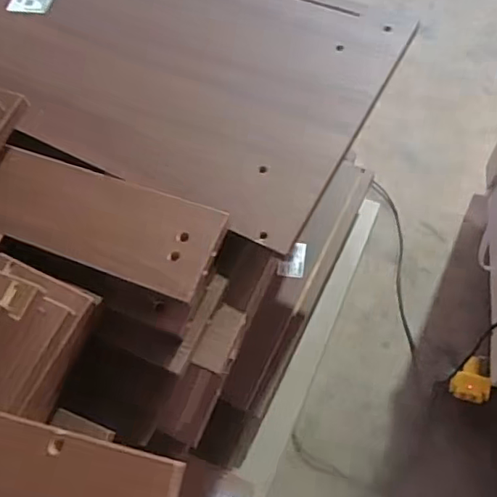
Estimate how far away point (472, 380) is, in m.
1.19
